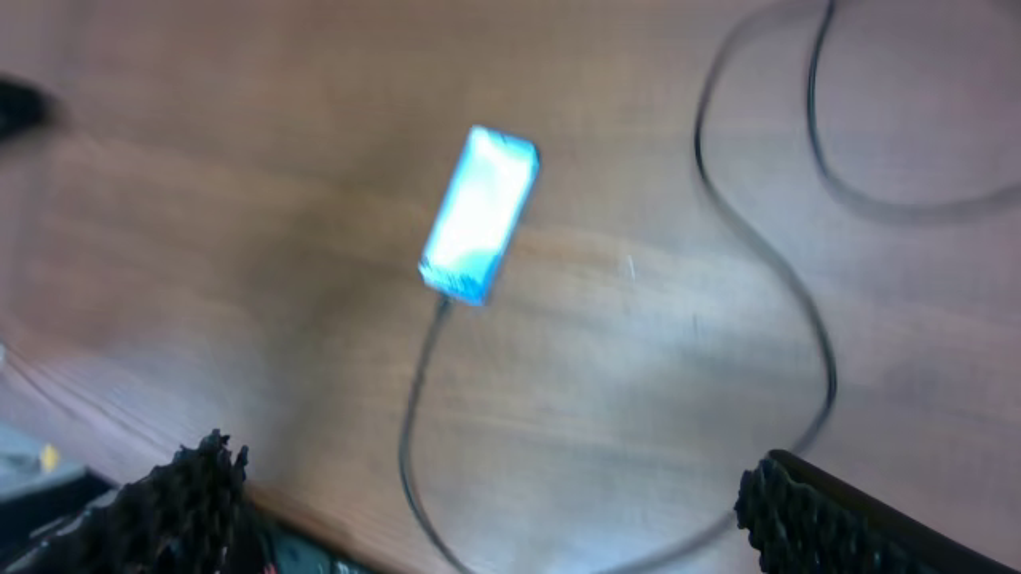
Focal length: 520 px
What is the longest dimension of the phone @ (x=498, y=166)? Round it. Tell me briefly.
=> The maximum extent of the phone @ (x=498, y=166) is roughly 16 centimeters.
